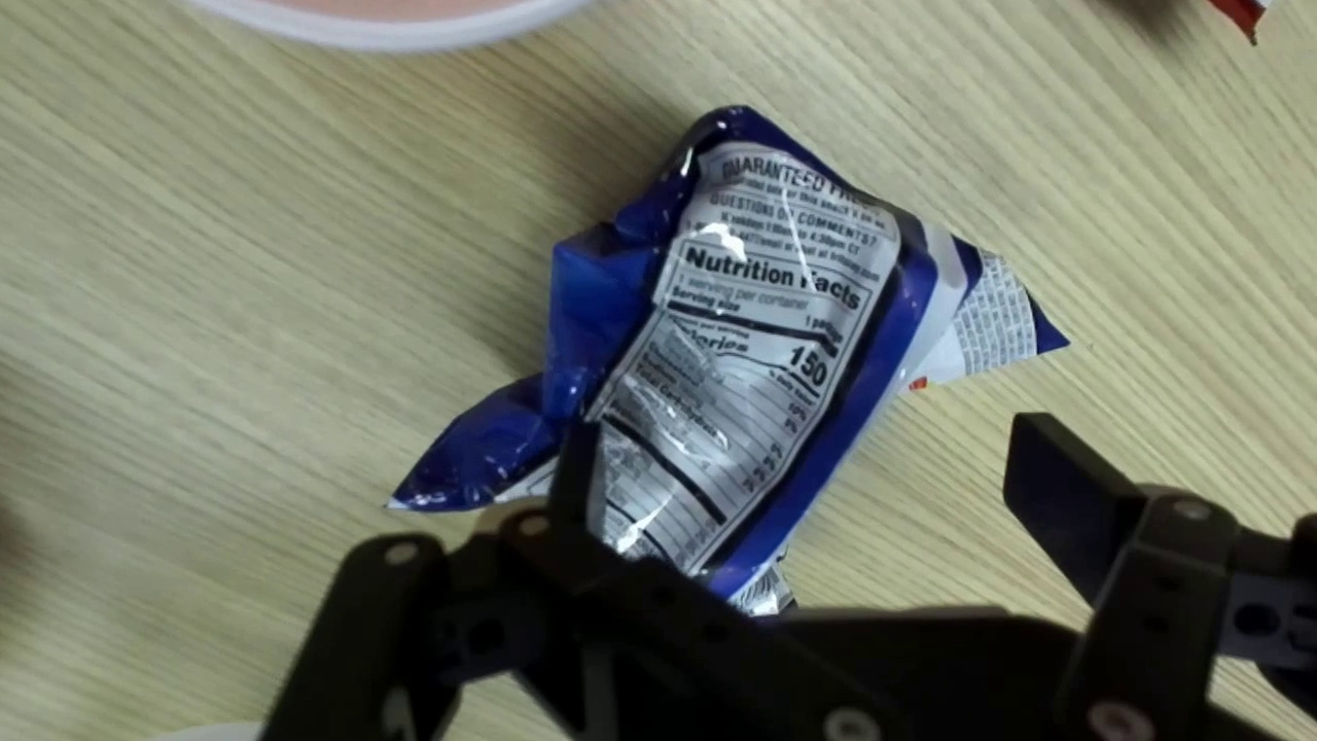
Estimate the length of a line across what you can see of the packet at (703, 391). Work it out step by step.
True span ≈ 7.9 cm
Edge pixels: (564, 241), (809, 505)
Span in pixels = √((809 − 564)² + (505 − 241)²) = 360 px
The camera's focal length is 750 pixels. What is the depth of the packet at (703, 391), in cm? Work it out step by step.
Depth = focal length × true span ÷ span in pixels = 750 × 7.9 ÷ 360 = 16.5 cm
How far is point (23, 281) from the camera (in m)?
0.19
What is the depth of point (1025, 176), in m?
0.22
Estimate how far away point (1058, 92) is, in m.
0.21
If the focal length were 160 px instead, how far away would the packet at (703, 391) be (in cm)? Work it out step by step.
Depth = focal length × true span ÷ span in pixels = 160 × 7.9 ÷ 360 = 3.5 cm
